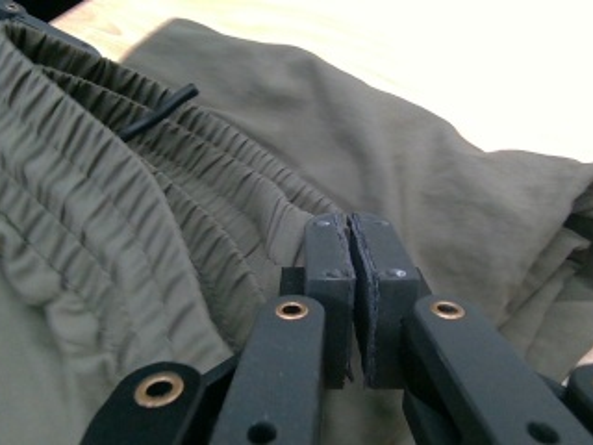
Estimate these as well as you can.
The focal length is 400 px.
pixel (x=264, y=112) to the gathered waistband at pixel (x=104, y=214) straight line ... 10 cm
